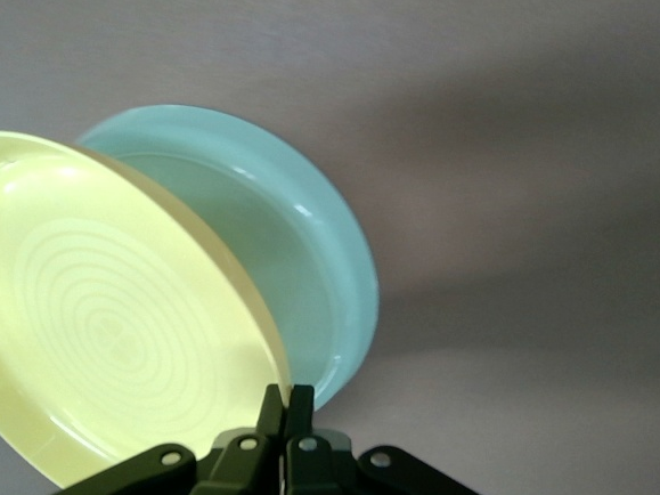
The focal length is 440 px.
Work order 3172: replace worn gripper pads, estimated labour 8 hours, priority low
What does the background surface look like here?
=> plain grey with soft shadows
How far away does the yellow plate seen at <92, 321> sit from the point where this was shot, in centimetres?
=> About 18.3 centimeters.
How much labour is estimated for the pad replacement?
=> 8 hours
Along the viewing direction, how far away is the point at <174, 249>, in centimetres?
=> About 15.2 centimeters.
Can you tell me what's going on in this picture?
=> A black gripper is at the edge of a pale yellow plate, which overlaps a light blue one against a plain grey surface.
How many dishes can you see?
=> There are two dishes.
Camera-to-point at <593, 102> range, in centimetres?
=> About 15.5 centimeters.
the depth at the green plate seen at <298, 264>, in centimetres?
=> About 19.3 centimeters.
